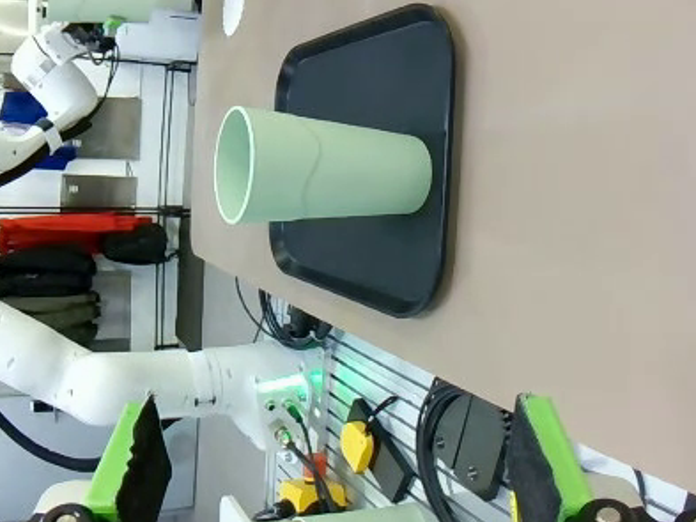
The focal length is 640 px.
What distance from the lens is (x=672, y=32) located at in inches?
12.28

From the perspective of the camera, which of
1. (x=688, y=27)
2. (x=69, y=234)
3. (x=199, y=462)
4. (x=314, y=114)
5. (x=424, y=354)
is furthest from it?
(x=199, y=462)

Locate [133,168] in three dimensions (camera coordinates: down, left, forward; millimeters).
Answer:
(-620, 1452, 4146)

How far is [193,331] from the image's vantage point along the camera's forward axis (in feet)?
13.994

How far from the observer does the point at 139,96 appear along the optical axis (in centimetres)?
408.9

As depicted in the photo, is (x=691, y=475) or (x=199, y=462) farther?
(x=199, y=462)

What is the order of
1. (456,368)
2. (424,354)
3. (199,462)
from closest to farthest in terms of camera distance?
(456,368) → (424,354) → (199,462)

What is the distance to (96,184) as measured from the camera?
404.7 cm

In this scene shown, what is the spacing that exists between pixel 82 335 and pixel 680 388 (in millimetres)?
4112

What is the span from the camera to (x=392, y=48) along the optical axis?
1.820 ft

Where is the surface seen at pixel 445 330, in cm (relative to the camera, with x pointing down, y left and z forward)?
(5.5, -7.7, 50.3)

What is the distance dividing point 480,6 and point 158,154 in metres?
4.039

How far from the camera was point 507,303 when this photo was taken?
44.1cm

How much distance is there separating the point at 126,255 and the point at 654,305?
3.968 m

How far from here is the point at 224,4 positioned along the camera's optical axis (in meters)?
0.983

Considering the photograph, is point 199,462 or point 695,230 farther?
point 199,462

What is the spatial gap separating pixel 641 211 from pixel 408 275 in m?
0.238

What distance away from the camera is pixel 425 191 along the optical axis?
51.3 centimetres

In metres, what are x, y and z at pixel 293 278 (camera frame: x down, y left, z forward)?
(0.021, 0.064, 0.744)

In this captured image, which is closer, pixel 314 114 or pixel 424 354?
pixel 424 354

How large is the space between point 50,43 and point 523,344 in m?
0.902

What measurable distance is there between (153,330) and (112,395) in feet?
12.059

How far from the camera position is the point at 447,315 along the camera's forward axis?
49.9cm
